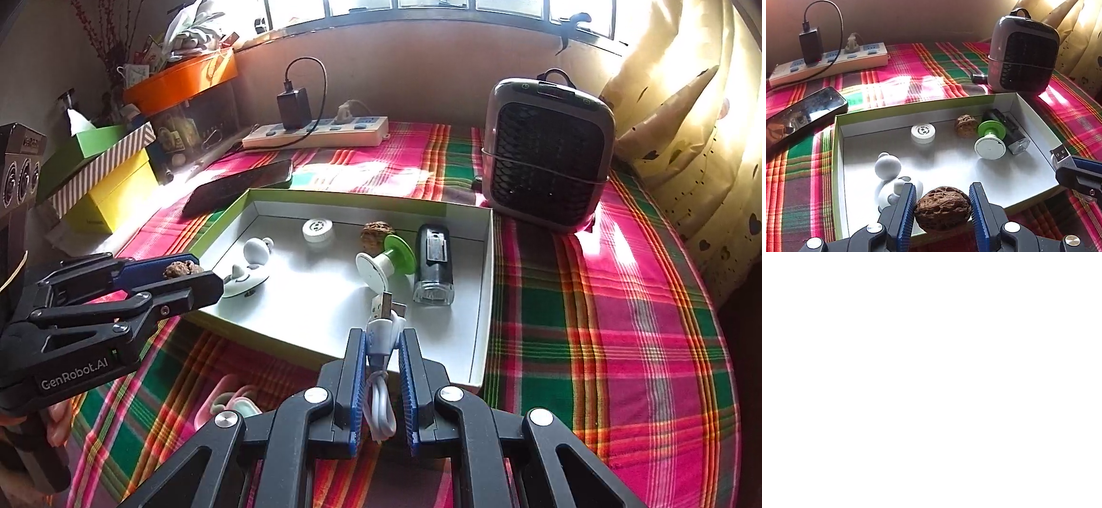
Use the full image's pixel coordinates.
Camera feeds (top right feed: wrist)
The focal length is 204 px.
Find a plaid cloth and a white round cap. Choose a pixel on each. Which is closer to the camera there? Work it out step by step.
Plaid cloth: pixel (776, 193), depth ≈ 16.4 cm
White round cap: pixel (923, 134), depth ≈ 22.0 cm
Compare the depths: 16.4 < 22.0
Answer: plaid cloth
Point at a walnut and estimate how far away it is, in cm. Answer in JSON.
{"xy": [944, 209], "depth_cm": 9.8}
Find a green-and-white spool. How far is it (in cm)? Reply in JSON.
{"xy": [990, 140], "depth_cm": 20.7}
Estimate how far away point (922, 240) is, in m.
0.139
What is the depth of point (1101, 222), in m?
0.172
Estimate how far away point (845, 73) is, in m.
0.346
